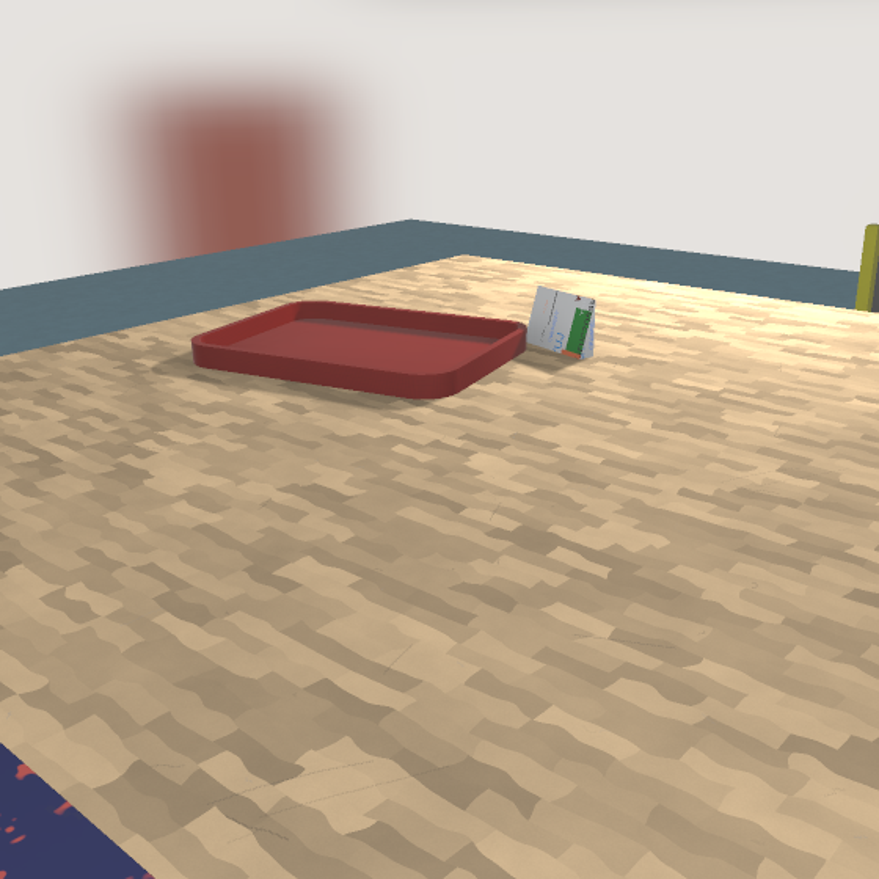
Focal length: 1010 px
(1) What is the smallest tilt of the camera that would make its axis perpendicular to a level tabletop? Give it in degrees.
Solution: 70
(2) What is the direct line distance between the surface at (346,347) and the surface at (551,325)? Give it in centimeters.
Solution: 19.3
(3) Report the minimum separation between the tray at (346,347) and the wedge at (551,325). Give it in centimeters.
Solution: 0.8
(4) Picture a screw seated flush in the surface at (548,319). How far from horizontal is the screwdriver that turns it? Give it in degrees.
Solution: 17
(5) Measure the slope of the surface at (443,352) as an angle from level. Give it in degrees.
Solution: 0
